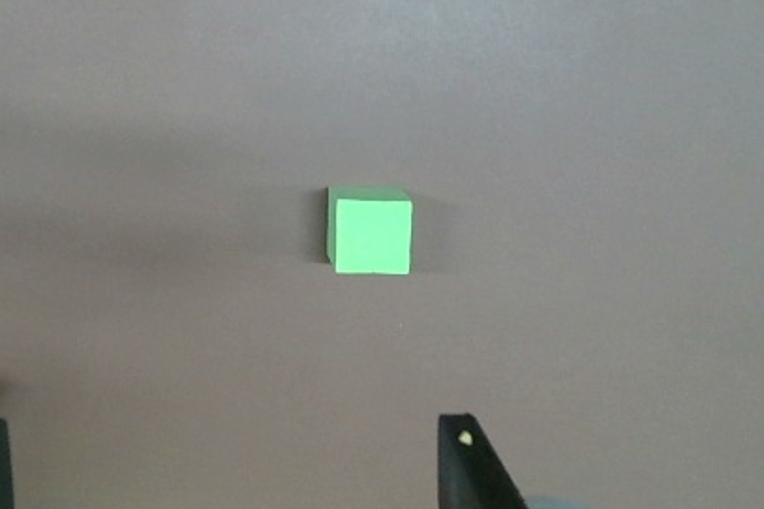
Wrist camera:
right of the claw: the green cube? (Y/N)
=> Y
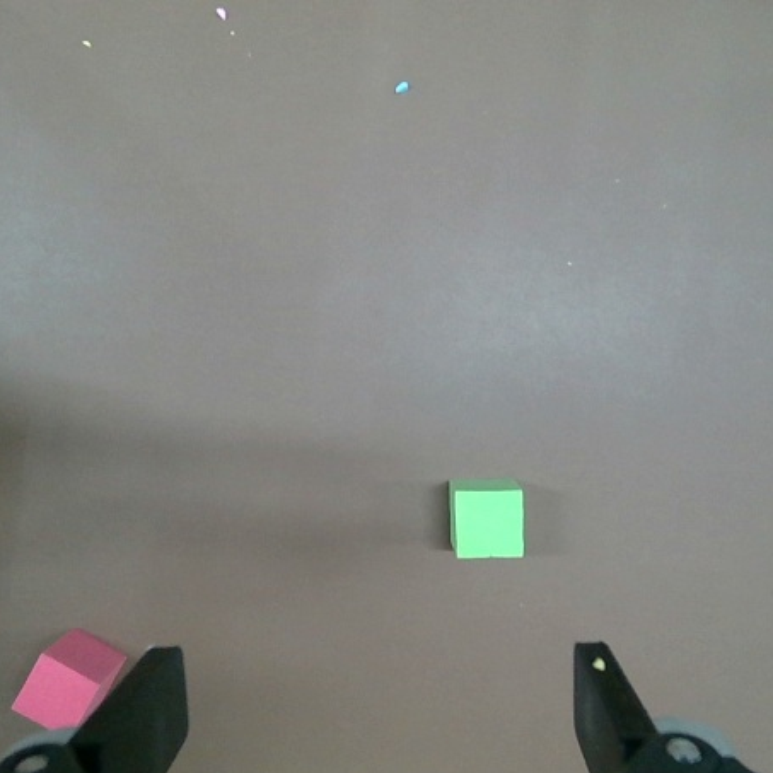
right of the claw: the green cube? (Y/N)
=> Y
